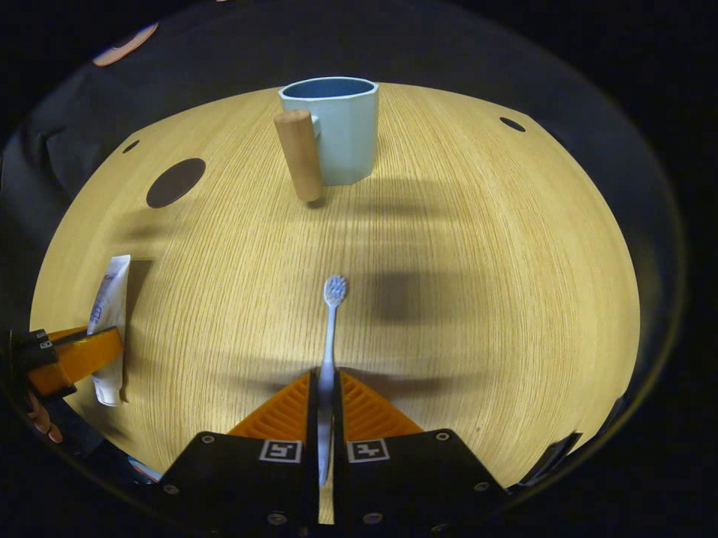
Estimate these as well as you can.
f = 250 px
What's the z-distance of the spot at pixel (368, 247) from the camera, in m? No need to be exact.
Its depth is about 0.18 meters.
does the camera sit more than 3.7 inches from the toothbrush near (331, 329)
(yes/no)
yes
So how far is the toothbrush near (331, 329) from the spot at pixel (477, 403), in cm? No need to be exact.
I get 13 centimeters.
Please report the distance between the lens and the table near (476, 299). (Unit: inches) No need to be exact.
That's 7 inches.
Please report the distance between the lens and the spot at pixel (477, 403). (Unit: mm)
The spot at pixel (477, 403) sits about 136 millimeters away.
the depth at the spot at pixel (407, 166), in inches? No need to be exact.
Estimated at 9 inches.
